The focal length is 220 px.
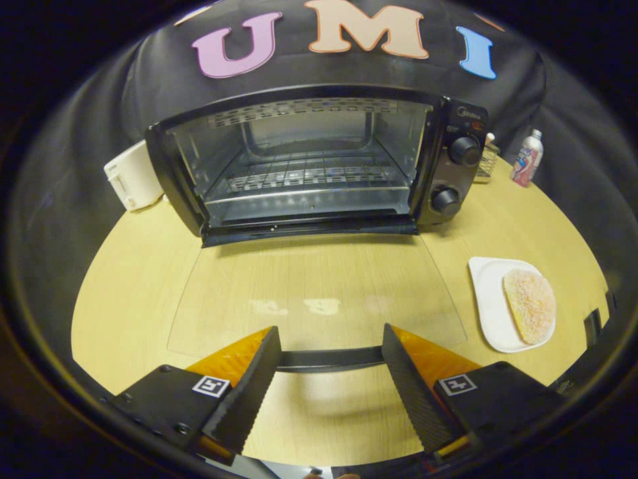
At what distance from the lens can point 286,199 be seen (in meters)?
0.256

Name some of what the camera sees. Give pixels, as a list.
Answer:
- food (529, 305)
- toaster oven (313, 159)
- dark door handle (330, 359)

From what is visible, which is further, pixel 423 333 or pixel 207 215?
pixel 207 215

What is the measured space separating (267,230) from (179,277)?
5.47 inches

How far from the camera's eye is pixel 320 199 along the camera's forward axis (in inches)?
10.18

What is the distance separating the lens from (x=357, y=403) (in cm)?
13.2

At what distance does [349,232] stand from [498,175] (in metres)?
0.502

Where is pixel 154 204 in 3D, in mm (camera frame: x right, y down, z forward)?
(-364, -91, 371)

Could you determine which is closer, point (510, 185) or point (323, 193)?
point (323, 193)

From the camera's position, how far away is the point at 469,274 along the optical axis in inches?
8.61

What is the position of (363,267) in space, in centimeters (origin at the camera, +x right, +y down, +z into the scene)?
(4.9, 3.5, 23.8)

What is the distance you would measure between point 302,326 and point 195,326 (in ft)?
0.393

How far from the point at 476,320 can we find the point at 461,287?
0.051 metres

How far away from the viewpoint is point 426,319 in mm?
186

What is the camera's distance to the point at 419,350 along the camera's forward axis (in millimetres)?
95

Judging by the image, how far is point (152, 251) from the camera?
0.275 metres

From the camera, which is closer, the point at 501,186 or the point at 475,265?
the point at 475,265

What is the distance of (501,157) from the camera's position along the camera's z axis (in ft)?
1.929
